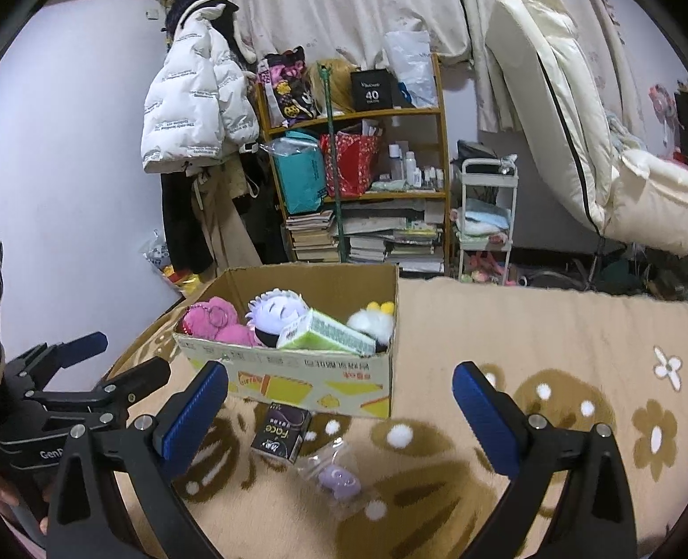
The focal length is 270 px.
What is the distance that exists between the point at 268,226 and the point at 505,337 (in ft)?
3.725

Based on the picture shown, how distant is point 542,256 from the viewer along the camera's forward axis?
1.181 m

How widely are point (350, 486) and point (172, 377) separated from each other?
32.0 cm

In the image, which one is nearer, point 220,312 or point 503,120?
point 220,312

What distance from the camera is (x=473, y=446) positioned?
0.731 ft

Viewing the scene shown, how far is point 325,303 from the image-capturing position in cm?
37.8

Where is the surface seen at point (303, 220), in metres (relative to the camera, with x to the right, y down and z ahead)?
(-0.168, -0.247, 1.117)

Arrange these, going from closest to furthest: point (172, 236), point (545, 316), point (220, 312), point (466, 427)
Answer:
point (466, 427) < point (220, 312) < point (545, 316) < point (172, 236)

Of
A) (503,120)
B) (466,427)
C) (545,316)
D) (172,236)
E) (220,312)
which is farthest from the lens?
(172,236)

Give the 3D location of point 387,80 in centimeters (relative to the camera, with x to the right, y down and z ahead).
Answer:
(16.1, -72.7, 80.1)

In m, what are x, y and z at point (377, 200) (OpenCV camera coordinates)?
(0.133, -0.317, 1.061)

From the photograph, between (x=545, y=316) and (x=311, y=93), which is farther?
(x=311, y=93)

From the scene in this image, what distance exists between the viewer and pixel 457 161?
785 millimetres

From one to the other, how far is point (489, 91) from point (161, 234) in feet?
5.196

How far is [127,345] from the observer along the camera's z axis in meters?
0.975

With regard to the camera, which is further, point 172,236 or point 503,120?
point 172,236

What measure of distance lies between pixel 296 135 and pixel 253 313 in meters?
0.894

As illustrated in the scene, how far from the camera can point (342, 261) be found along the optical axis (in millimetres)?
1159

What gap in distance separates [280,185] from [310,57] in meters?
0.625

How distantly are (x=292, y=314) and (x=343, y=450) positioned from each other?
6.05 inches

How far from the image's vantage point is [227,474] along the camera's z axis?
0.226 m

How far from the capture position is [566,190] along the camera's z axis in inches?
22.23

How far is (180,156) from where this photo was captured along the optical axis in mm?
686
